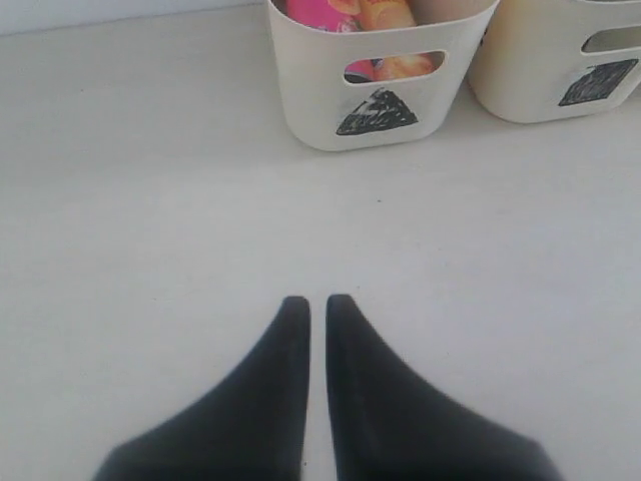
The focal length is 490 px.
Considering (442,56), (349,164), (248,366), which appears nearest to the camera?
(248,366)

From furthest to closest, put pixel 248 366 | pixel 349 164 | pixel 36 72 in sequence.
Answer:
pixel 36 72, pixel 349 164, pixel 248 366

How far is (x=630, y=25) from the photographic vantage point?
0.367 meters

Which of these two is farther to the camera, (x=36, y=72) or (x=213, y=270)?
(x=36, y=72)

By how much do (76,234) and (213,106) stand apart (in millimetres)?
175

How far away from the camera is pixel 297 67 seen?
1.210 ft

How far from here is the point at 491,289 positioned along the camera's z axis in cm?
39.1

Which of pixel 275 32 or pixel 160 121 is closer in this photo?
pixel 275 32

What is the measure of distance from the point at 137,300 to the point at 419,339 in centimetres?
21.8

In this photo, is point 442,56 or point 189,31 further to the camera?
point 189,31

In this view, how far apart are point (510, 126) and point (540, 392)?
0.247m

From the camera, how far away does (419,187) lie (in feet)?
1.444

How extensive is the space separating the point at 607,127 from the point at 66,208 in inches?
19.80

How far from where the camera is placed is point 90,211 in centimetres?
42.6

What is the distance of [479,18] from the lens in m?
0.337

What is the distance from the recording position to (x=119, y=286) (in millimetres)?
391

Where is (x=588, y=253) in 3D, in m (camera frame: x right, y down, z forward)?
(0.221, 0.029, 0.408)

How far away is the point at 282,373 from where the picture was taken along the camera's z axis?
8.0cm

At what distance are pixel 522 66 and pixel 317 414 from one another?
1.044 ft

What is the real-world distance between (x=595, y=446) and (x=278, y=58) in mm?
360

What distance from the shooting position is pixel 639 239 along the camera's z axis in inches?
16.36

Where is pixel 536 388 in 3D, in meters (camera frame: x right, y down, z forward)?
(0.154, 0.120, 0.353)

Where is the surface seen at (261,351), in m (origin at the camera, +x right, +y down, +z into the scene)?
(-0.010, 0.024, 0.089)
